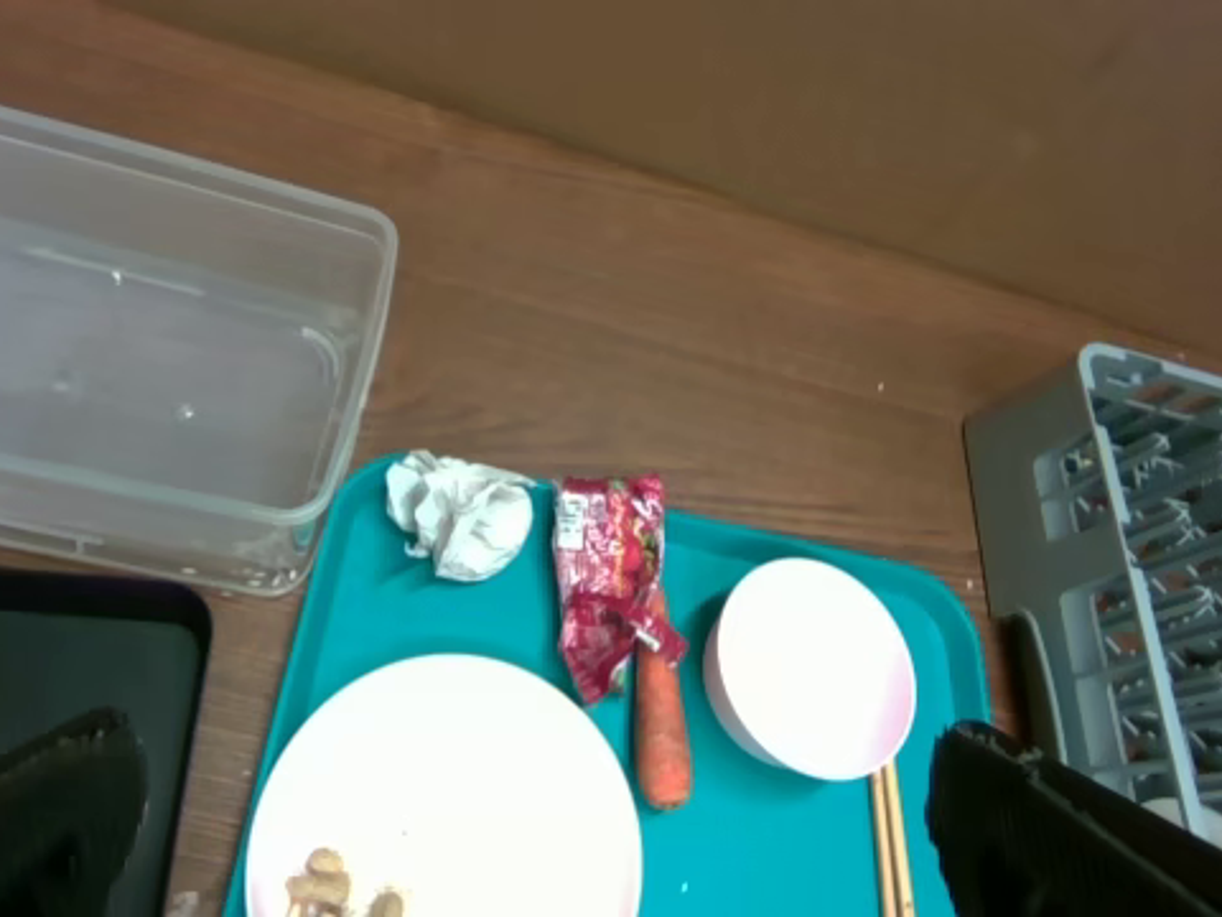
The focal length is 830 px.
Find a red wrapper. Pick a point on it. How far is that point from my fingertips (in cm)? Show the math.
Where the fingertips would meet: pixel (531, 753), depth ~ 9.5 cm
Red wrapper: pixel (607, 510), depth ~ 47.7 cm
Forward = object depth - fingertip depth = 47.7 - 9.5 = 38.2 cm
Right of the fingertips ~ 4.0 cm
Down from the fingertips ~ -0.5 cm
Total distance = sqrt(forward**2 + right**2 + down**2) = sqrt(38.2**2 + 4.0**2 + (-0.5)**2) = 38.4 cm
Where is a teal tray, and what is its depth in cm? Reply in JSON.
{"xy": [767, 841], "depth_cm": 44.7}
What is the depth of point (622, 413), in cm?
55.2
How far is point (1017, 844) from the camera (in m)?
0.079
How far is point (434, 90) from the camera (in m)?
0.630
